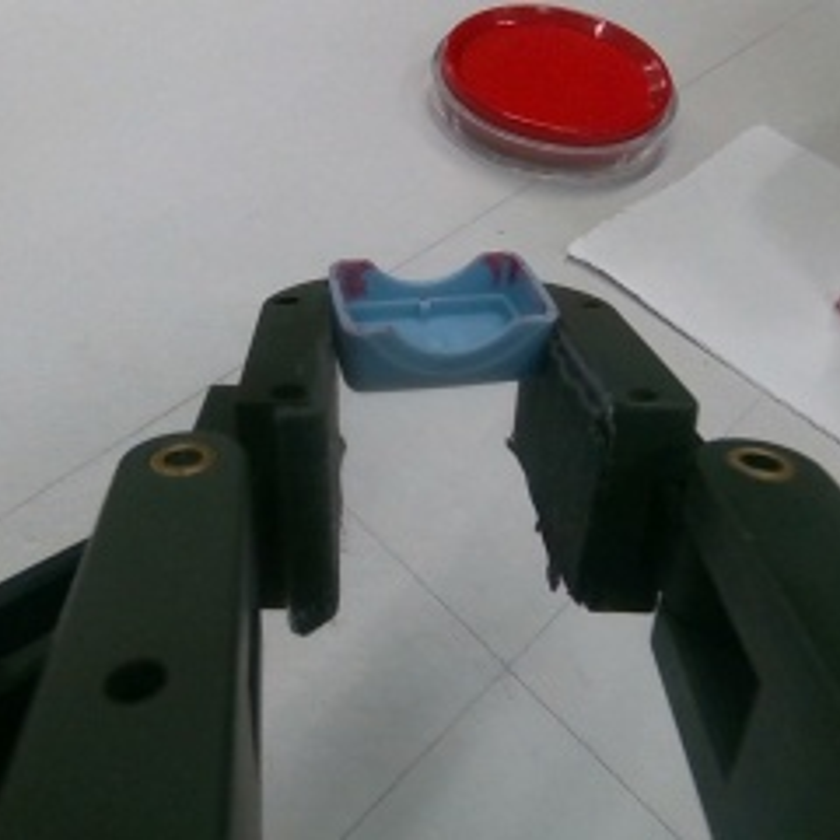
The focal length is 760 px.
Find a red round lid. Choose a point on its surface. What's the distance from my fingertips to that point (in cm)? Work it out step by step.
Where the fingertips would meet: at (411, 387), depth ≈ 10.8 cm
Red round lid: at (551, 71), depth ≈ 25.0 cm
Ahead = object depth - fingertip depth = 25.0 - 10.8 = 14.2 cm
Right of the fingertips ≈ 5.2 cm
Down from the fingertips ≈ -11.1 cm
Distance = √(ahead² + right² + down²) = √(14.2² + 5.2² + (-11.1)²) = 18.8 cm
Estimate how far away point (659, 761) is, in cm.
14.0
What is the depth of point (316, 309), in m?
0.10
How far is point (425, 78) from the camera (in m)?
0.26
